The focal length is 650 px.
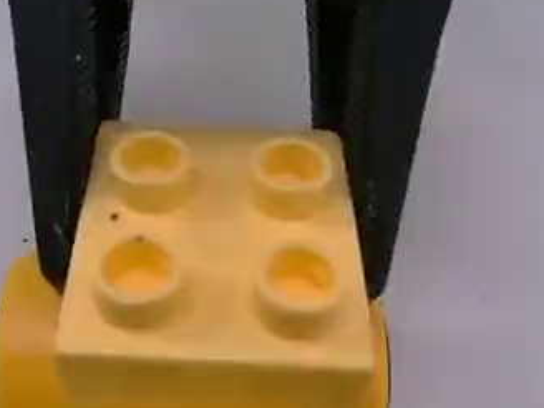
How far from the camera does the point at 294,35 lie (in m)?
0.217

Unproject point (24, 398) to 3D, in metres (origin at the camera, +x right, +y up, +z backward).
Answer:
(-0.034, -0.027, -0.083)

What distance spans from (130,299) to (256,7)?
178 mm

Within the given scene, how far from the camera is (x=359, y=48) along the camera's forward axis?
83 mm

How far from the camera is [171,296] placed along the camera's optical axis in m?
0.068

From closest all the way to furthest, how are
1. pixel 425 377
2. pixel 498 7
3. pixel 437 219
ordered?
pixel 425 377, pixel 437 219, pixel 498 7

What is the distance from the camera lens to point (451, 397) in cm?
12.4

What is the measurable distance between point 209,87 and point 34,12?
11.7 cm

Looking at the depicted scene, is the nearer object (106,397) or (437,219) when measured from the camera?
(106,397)

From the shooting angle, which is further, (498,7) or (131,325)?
(498,7)

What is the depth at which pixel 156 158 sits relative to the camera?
8.2 cm

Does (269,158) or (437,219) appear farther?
(437,219)

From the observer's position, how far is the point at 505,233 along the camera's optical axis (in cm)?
15.8

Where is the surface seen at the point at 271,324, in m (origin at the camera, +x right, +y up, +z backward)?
(0.000, -0.013, -0.068)

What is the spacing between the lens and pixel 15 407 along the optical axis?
0.084 meters

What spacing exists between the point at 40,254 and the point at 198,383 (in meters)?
0.027

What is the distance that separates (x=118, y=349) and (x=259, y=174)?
2.7 centimetres

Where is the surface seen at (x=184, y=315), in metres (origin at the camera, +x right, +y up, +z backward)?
(-0.009, -0.012, -0.069)

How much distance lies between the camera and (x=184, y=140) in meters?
0.086

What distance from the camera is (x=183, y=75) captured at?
19.4 cm

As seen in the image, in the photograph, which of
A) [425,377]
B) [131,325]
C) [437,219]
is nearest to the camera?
[131,325]

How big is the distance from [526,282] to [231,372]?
0.099 m
